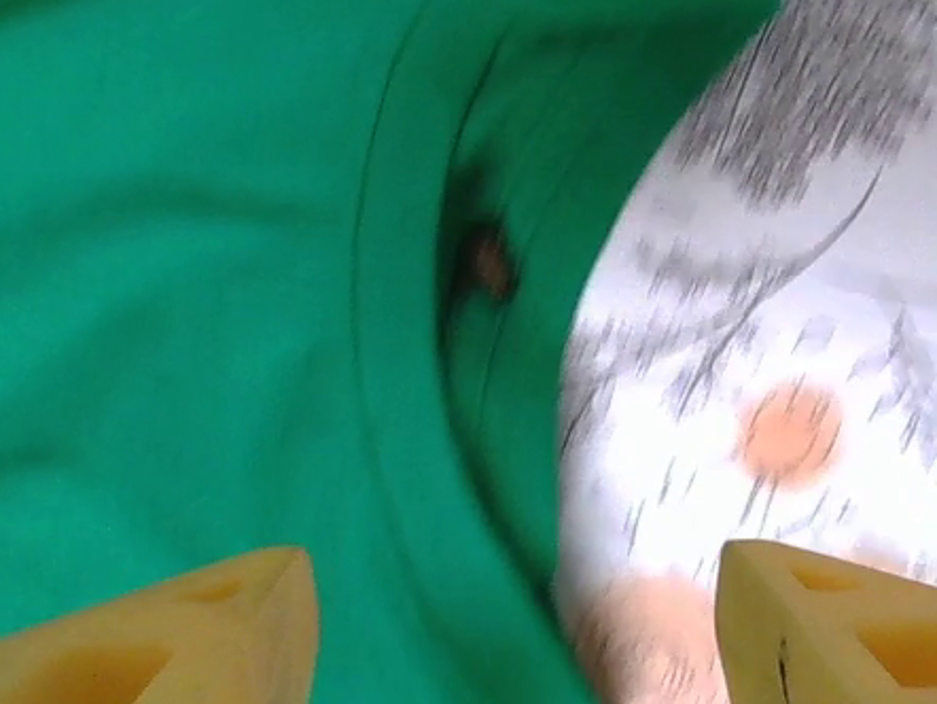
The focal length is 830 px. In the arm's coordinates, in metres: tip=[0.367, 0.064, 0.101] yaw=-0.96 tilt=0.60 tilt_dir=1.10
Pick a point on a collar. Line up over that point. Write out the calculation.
Collar: pixel (397, 289)
Where the gripper would land: (639, 465)
Offset right in the picture ≈ -0.053 m
Offset up in the picture ≈ 0.039 m
Picture right, in the arm's axes = (cos(yaw), sin(yaw)) = (cos(-0.96), sin(-0.96)) = (0.574, -0.819)
Picture up, in the arm's axes = (-sin(yaw), cos(yaw)) = (0.819, 0.574)
Move = offset right × picture right + offset up × picture up = -0.053 × (0.574, -0.819) + 0.039 × (0.819, 0.574) = (0.002, 0.066) m
Goal = tip + move = (0.367, 0.064) + (0.002, 0.066) = (0.369, 0.130) m
Distance to move = √(0.002² + 0.066²) = 0.066 m
Lined up before moving (within 0.02 m)? 0.066 ≥ 0.02, so no
